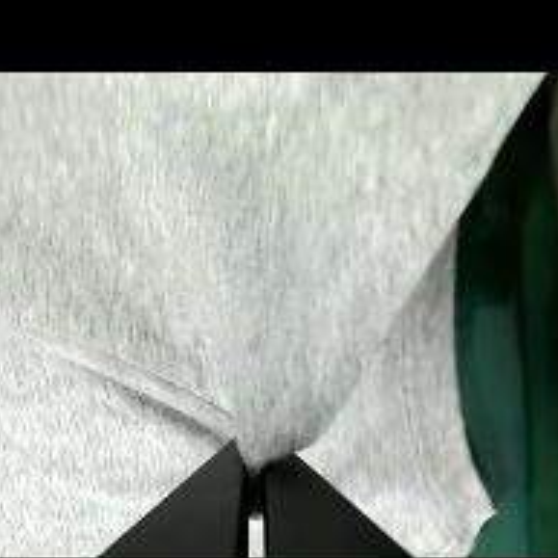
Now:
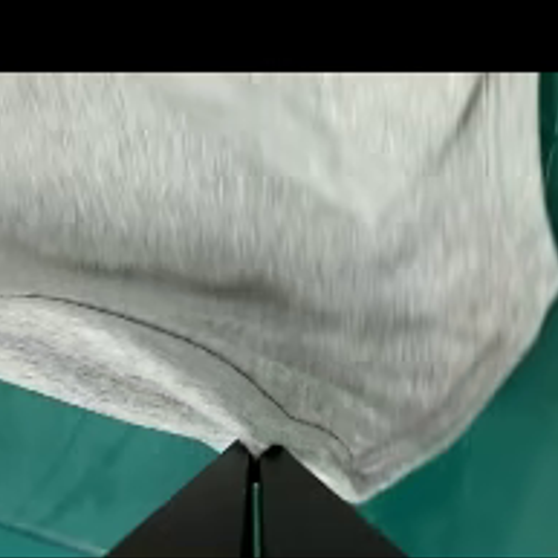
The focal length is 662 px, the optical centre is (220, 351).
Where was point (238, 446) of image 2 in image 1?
on the gripper
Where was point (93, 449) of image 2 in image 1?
out of view
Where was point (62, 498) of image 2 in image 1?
out of view
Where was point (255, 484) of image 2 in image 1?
on the gripper
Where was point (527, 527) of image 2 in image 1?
out of view
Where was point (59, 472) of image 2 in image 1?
out of view
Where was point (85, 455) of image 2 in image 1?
out of view
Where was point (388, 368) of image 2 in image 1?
out of view
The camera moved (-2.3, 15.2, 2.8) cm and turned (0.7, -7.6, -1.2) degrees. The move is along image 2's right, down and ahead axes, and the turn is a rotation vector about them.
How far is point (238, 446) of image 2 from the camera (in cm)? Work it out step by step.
Match in image 1: it moves with the camera, so can't triangulate
Depth: about 15.8 cm
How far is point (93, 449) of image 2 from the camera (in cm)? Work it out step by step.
Match in image 1: out of view, so can't triangulate
Depth: about 35.2 cm
